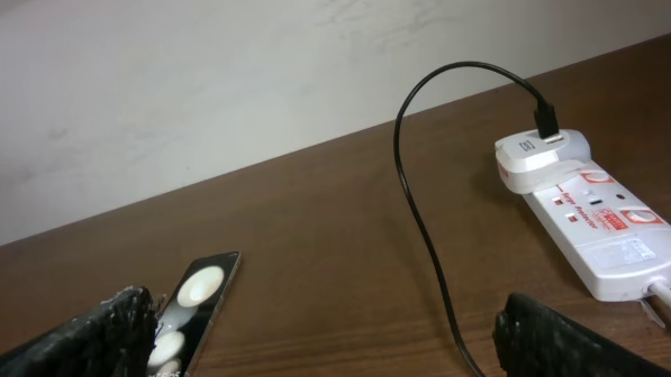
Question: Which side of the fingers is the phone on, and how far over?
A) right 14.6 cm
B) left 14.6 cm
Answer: B

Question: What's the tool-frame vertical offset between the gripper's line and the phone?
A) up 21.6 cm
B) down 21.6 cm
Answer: B

